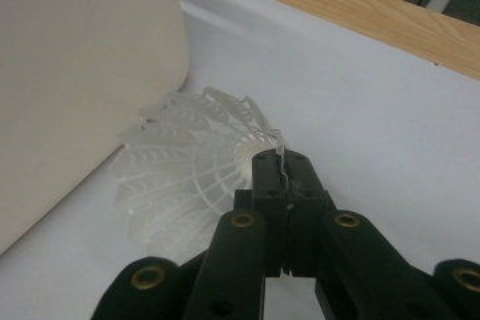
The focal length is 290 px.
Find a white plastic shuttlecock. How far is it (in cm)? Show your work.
Location: (182, 166)
Edge pixels: (130, 236), (233, 97)
Apparent size = √((233 − 130)² + (236 − 97)²) = 173 px
Actual size ≈ 9.6 cm
Distance = focal length × actual size ÷ apparent size = 290 × 9.6 ÷ 173 = 16.1 cm
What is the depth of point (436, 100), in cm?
20.0
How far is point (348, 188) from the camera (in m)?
0.170
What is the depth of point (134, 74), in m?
0.149
